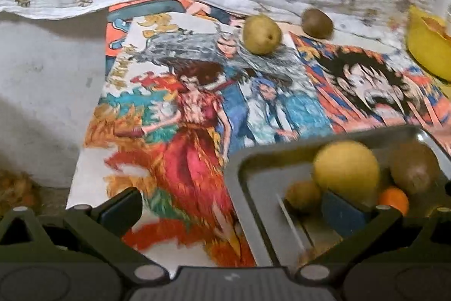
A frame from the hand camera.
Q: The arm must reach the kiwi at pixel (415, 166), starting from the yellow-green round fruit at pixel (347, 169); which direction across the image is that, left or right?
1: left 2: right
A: 2: right
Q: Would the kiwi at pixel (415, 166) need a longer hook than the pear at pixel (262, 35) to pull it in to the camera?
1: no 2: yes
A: 1: no
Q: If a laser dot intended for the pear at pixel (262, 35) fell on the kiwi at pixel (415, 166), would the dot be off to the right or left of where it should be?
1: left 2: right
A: 2: right
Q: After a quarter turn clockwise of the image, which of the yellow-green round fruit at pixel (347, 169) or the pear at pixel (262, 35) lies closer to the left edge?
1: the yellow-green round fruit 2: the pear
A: 1: the yellow-green round fruit
